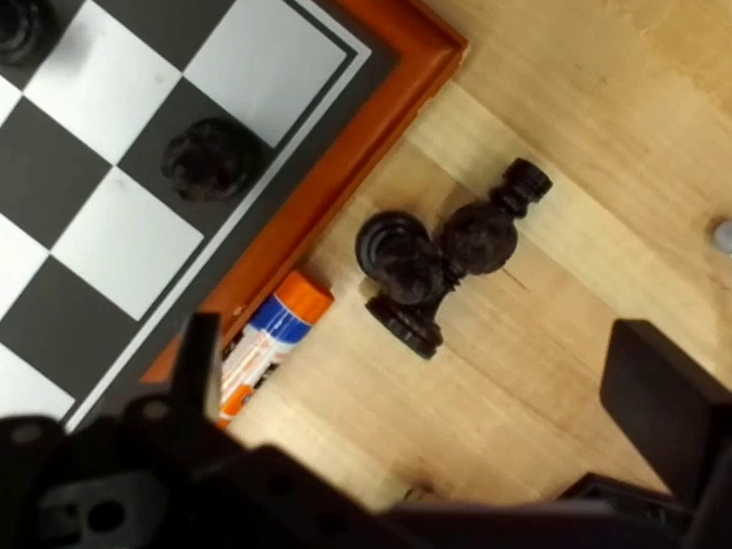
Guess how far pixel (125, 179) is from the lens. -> about 23.8 cm
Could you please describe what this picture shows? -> Seen from above, dark chess pieces stand on a chess board and lie beside it on a wooden surface, with an orange, white and blue glue stick next to the board's edge and black gripper parts in the foreground.
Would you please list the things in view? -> Chess board, dark chess pieces, glue stick, black gripper parts, small grey object
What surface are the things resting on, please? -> They are on a light wooden surface, with some of the pieces standing on a board placed on it.
